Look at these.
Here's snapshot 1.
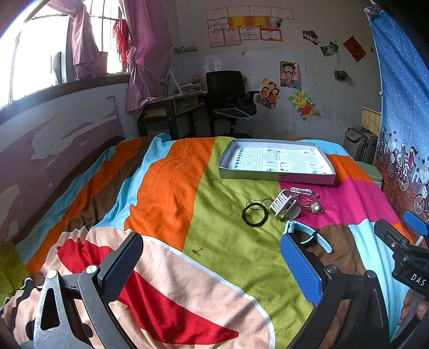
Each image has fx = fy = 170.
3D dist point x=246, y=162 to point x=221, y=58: 198.1 cm
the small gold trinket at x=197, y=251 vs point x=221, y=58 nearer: the small gold trinket at x=197, y=251
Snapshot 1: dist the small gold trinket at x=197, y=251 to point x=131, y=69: 152.4 cm
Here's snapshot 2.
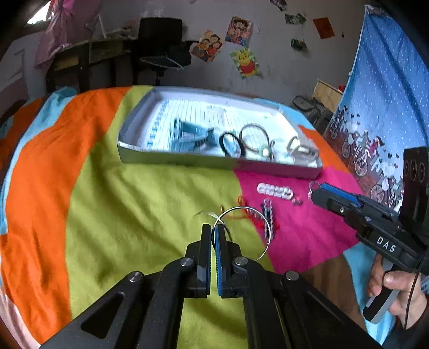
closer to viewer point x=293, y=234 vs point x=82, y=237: point x=82, y=237
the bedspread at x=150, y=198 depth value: 18.4 cm
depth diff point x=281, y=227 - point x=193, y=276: 13.5 cm
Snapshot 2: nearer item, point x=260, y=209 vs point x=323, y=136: point x=260, y=209
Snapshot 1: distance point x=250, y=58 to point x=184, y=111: 128.4 cm
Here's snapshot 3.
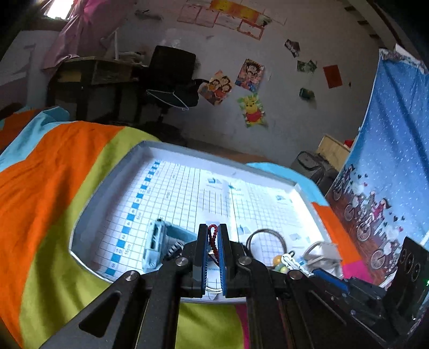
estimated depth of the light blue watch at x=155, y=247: 13.2 cm
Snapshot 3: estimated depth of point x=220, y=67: 147.2 cm
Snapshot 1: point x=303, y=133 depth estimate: 195.9 cm
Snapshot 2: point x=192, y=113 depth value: 33.1 cm
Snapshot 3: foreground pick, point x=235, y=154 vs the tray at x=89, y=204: the tray at x=89, y=204
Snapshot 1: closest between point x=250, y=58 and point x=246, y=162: point x=246, y=162
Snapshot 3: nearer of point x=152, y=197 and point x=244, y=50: point x=152, y=197
